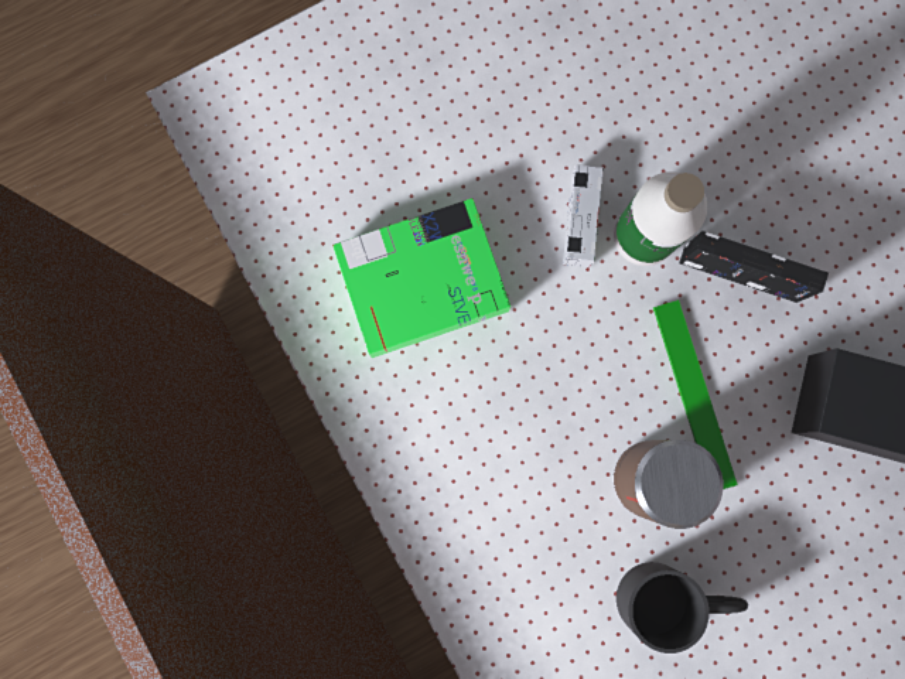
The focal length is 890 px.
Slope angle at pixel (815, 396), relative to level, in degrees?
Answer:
90
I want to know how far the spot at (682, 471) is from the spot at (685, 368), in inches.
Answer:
6
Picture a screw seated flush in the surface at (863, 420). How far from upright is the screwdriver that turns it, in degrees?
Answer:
0
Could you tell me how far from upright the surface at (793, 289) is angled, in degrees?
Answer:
1
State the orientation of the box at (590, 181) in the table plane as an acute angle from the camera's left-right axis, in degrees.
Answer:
83
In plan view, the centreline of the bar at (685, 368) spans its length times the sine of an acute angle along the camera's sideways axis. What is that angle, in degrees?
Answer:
16
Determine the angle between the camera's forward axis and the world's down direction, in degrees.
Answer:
7
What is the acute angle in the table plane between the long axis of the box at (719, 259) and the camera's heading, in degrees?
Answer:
71
